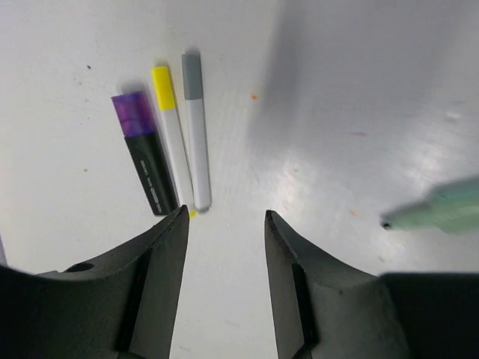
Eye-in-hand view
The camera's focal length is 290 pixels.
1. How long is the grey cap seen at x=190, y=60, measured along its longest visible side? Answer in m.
about 0.031 meters
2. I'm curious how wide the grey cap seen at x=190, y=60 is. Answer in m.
about 0.013 meters
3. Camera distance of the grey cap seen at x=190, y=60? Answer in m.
about 0.203 meters
